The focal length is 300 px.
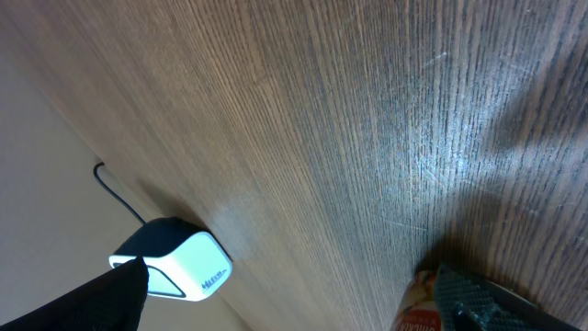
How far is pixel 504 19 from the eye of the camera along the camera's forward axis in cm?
7.4

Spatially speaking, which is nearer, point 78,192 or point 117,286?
point 117,286

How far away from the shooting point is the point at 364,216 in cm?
16.1

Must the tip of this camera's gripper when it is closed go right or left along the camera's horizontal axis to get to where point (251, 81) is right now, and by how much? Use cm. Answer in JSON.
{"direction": "left", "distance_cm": 1.9}

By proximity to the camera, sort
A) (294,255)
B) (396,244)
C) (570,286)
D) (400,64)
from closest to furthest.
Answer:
(400,64)
(570,286)
(396,244)
(294,255)

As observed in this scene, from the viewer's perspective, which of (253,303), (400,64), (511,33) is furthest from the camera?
(253,303)

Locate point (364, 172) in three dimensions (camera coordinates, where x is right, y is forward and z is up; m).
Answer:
(0.034, 0.139, -0.004)

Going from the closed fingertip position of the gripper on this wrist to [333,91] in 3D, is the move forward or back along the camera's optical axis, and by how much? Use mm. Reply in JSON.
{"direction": "forward", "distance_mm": 23}

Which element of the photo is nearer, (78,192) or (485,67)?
(485,67)

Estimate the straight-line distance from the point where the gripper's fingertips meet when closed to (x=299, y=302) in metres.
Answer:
0.272

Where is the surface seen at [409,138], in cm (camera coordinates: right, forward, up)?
(4.5, 11.3, 1.0)

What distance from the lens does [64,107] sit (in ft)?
1.130

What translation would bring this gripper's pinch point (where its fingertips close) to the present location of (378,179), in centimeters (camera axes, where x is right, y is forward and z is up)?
(4.0, 4.2, 2.8)

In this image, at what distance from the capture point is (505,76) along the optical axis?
0.269 ft

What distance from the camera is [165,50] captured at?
16.1 cm

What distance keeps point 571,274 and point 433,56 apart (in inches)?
3.97

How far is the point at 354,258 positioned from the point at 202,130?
0.434 ft

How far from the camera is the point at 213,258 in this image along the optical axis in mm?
356

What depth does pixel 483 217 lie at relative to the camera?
117 millimetres

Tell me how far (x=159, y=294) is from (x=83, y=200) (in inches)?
6.89

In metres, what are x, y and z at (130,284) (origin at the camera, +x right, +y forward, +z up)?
(-0.046, 0.084, -0.034)

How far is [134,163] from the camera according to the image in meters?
0.336

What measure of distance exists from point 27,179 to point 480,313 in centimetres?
47.9

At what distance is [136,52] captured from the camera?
18.0 centimetres

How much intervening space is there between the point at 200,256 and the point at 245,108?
24.3 cm

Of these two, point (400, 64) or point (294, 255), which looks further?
point (294, 255)

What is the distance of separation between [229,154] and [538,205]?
0.526 ft
